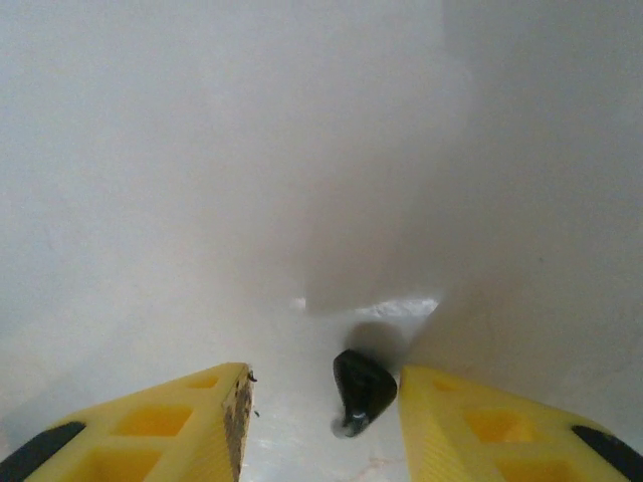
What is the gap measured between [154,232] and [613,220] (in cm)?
10.5

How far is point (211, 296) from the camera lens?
0.112 metres

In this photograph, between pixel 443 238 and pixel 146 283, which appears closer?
pixel 443 238

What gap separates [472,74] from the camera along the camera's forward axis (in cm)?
6.3

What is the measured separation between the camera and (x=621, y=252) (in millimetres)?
66

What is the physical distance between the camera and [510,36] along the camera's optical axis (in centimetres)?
5.9

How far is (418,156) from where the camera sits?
7.2 cm

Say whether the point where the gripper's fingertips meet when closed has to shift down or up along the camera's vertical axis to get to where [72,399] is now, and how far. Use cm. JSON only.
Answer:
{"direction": "down", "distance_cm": 4.1}

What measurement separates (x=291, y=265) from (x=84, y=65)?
70mm

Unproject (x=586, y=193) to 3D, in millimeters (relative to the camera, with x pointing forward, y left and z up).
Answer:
(64, -44, 8)

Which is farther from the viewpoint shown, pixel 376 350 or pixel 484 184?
pixel 376 350

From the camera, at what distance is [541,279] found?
7.3cm

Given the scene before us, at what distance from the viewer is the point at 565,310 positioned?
0.241 feet

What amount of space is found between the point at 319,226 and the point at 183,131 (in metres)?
0.039

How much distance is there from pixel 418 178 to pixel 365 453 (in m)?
0.085

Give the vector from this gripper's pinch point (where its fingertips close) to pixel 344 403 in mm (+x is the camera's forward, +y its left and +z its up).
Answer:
(3, -5, -6)

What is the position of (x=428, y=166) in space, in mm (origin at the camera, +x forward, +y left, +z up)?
(72, -20, 14)

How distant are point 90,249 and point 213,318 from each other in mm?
48

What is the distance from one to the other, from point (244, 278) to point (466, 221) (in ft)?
0.189

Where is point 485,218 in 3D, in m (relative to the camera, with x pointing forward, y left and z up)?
(0.072, -0.030, 0.004)

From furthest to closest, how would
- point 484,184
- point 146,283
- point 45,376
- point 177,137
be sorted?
point 45,376
point 146,283
point 177,137
point 484,184

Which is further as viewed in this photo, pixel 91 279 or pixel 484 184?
pixel 91 279

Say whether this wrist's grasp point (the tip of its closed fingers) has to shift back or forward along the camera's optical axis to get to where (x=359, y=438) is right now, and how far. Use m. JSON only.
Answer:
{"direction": "forward", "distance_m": 0.019}

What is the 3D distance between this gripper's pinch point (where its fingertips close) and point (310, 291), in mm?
22

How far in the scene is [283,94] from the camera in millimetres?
78

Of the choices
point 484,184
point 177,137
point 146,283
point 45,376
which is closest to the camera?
point 484,184

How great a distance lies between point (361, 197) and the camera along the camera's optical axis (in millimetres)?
80
